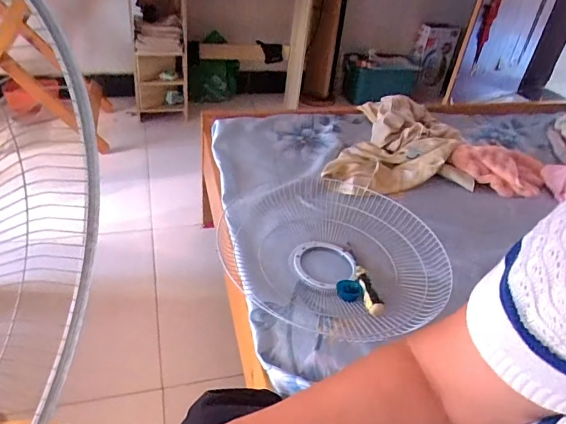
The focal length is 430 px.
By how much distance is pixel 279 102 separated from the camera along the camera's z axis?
2458mm

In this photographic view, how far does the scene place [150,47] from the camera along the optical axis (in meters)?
1.739

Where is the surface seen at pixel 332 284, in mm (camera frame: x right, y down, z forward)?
(90, 133, 801)

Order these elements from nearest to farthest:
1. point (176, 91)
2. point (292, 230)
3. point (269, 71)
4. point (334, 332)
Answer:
1. point (334, 332)
2. point (292, 230)
3. point (176, 91)
4. point (269, 71)

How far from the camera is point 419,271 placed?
2.760ft

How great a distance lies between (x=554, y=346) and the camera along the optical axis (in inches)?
9.55

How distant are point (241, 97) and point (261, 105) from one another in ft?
0.407

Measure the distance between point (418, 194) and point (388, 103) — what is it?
366 millimetres

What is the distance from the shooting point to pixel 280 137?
1.221 meters

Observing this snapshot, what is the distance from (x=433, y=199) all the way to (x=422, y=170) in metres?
0.079

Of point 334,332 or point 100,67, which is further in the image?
point 100,67

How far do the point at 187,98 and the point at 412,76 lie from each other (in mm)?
1236

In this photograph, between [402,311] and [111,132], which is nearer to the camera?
[402,311]

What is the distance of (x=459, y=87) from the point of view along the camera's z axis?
243.7 centimetres

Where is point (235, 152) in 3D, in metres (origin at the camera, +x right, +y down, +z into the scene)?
(-0.127, -0.156, 1.134)

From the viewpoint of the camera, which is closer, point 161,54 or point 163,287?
point 163,287

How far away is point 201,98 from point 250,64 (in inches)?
11.76

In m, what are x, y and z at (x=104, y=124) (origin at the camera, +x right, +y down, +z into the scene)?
(-0.801, -0.393, 1.899)

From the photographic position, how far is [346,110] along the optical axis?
4.455 feet

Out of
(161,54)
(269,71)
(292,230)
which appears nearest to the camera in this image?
(292,230)

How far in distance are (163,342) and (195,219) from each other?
47.1cm

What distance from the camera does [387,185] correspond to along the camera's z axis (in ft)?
3.525

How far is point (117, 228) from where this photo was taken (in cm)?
137.2
